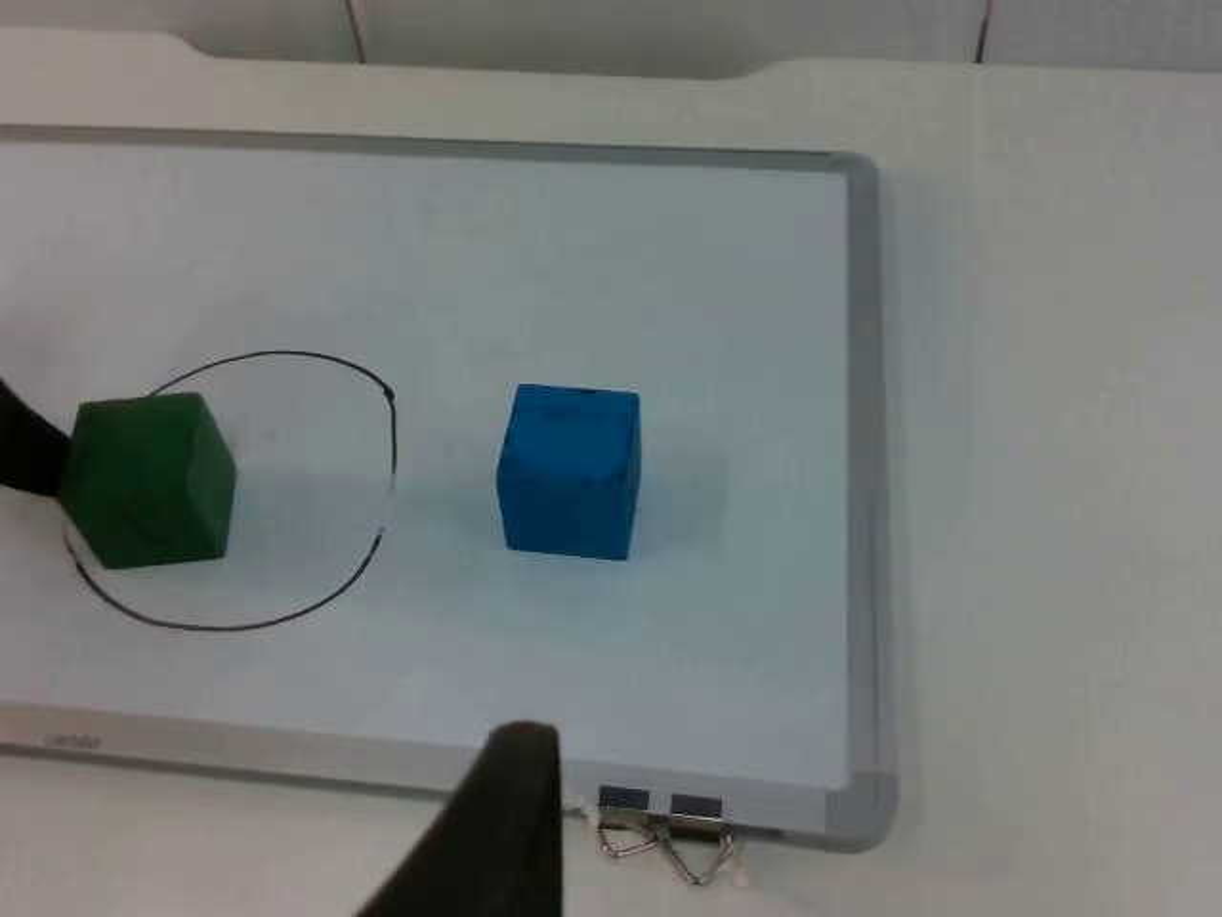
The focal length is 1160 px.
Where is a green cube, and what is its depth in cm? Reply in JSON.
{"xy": [146, 491], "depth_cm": 44.3}
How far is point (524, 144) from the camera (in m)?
0.666
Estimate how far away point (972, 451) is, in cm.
50.6
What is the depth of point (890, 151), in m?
0.652
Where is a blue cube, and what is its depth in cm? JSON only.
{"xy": [569, 453], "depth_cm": 44.3}
